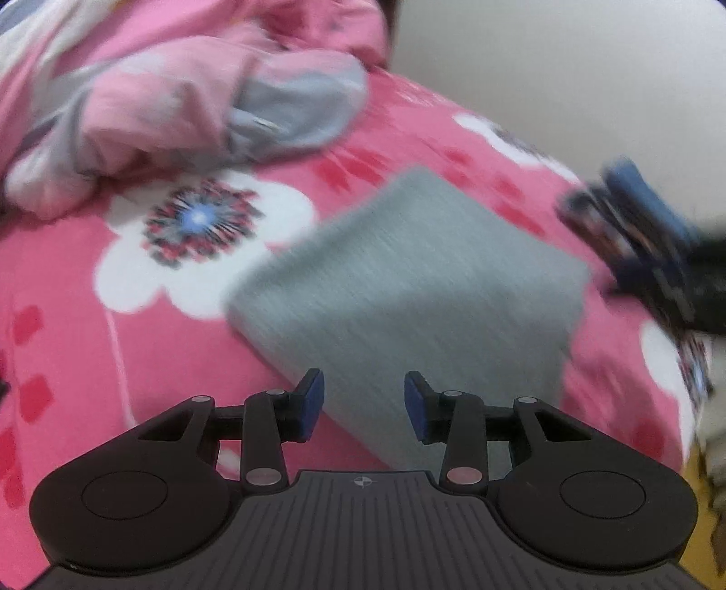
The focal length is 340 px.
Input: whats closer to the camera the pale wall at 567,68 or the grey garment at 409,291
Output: The grey garment.
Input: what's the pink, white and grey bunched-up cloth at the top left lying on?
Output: the pink flowered bed cover
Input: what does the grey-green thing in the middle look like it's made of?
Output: soft fabric
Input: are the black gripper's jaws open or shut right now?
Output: The jaws are open, with a gap between the two fingertips.
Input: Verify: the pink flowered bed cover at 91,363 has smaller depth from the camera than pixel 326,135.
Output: Yes.
